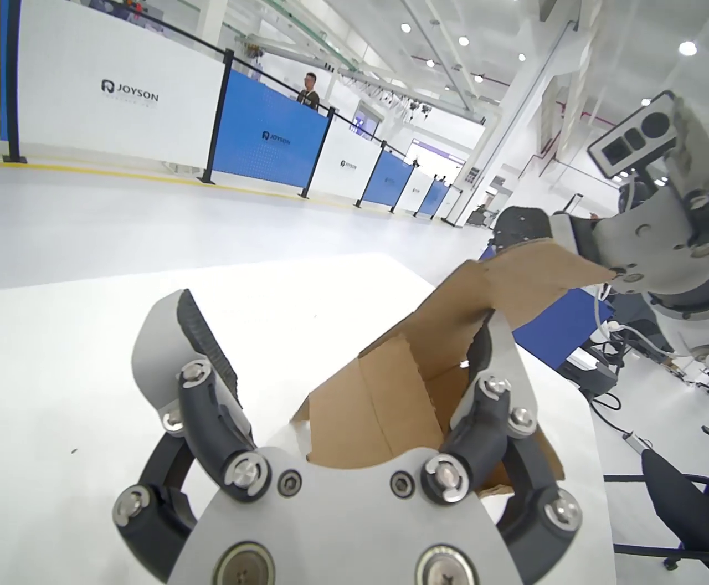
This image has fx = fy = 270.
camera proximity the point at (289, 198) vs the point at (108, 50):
The point at (108, 50)
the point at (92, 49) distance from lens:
1.55 m
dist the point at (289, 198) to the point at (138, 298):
3.32 m
